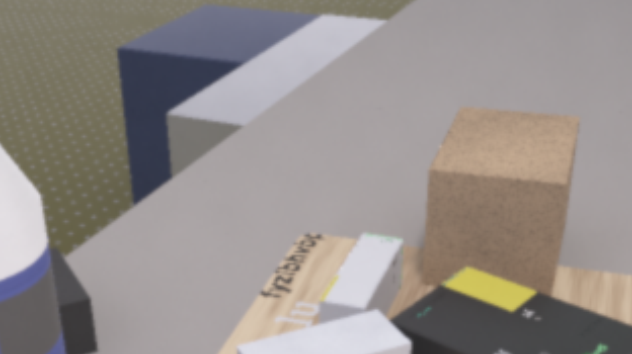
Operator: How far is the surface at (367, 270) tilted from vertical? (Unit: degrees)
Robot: 90 deg.
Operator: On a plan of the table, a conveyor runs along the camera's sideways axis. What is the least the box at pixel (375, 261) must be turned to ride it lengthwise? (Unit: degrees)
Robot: 71 deg.
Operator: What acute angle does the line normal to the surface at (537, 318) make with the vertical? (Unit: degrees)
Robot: 0 deg.
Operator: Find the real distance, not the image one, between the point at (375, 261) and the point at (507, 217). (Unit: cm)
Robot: 6.6 centimeters.
